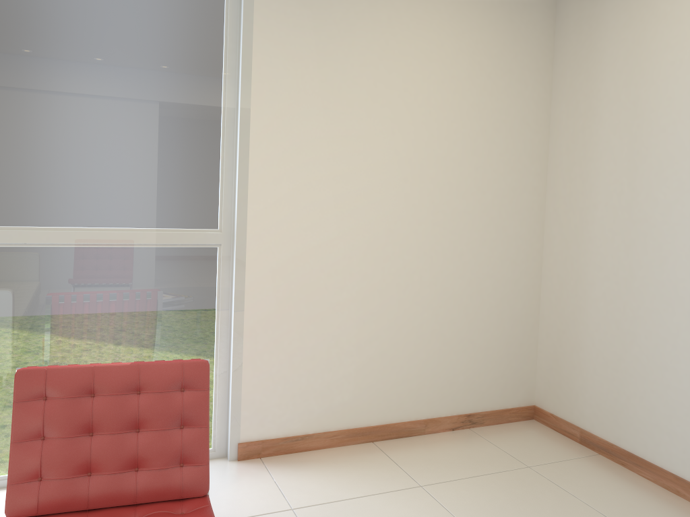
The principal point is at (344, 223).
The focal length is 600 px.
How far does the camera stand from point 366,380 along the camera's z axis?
11.8ft

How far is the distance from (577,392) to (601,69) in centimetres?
201

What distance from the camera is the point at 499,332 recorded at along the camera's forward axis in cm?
396

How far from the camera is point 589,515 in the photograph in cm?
286

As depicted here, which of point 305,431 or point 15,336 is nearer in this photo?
point 15,336

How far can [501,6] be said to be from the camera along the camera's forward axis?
3813 mm

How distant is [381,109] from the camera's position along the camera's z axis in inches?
139

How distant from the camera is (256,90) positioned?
3.22 m

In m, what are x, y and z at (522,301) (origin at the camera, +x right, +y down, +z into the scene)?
(1.20, 0.53, 4.02)

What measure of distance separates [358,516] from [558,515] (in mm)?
960

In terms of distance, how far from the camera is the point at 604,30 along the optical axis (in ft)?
11.8

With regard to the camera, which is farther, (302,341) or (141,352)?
(302,341)

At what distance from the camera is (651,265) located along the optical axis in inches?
129

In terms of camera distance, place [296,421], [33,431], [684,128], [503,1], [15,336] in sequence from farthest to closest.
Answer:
[503,1]
[296,421]
[684,128]
[15,336]
[33,431]

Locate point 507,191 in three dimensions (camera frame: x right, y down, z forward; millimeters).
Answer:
(1068, -209, 3914)

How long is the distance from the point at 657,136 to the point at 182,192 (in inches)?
102

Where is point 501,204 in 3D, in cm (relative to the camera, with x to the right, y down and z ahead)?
(103, -12, 390)

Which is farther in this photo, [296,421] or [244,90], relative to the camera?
[296,421]

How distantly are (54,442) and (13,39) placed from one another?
1866mm

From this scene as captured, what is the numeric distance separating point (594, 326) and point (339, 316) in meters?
1.57

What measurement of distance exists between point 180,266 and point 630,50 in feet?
9.23

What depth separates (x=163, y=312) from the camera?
3163mm

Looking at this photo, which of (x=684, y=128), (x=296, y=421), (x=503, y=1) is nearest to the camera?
(x=684, y=128)
